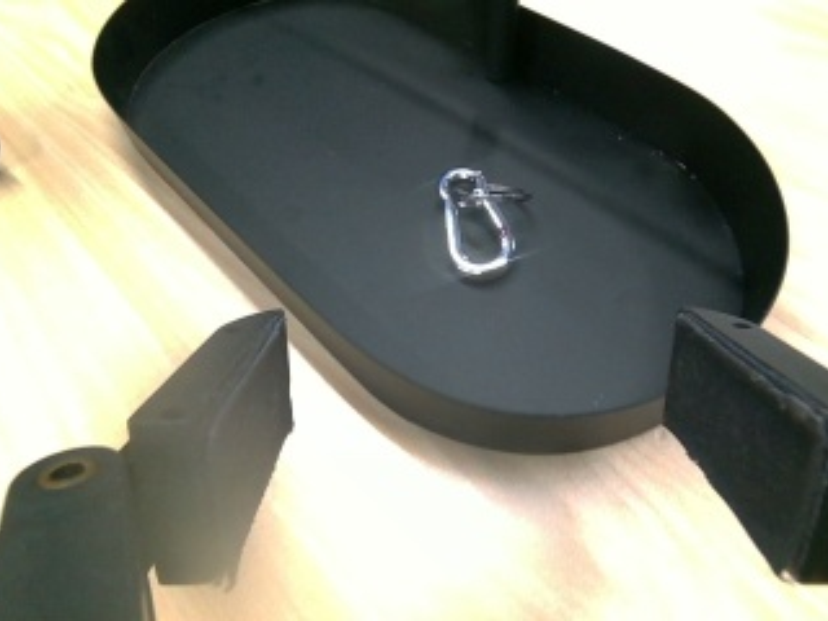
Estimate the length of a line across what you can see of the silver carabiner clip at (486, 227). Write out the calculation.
True span ≈ 2.5 cm
Opposite edges: (445, 218), (510, 233)
Span in pixels = √((510 − 445)² + (233 − 218)²) = 67 px
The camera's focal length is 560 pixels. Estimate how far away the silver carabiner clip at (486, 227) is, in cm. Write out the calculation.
Depth = focal length × true span ÷ span in pixels = 560 × 2.5 ÷ 67 = 20.9 cm
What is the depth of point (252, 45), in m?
0.283
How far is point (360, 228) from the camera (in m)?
0.210
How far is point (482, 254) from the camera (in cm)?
20.0
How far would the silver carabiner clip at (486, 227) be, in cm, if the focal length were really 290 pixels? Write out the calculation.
Depth = focal length × true span ÷ span in pixels = 290 × 2.5 ÷ 67 = 10.8 cm
